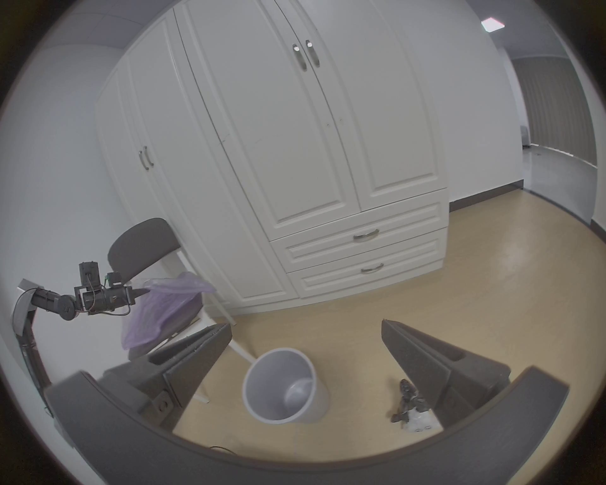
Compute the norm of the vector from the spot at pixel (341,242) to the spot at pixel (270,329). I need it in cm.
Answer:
60.8 cm
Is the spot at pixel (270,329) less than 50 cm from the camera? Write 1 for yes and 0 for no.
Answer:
0
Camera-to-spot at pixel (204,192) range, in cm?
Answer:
60.6 cm
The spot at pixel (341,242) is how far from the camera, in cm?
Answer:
67.7 cm
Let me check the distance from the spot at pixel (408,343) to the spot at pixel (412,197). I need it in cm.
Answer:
66.7 cm
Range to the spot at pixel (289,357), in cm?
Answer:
46.6 cm
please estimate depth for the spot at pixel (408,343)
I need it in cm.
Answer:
6.2 cm
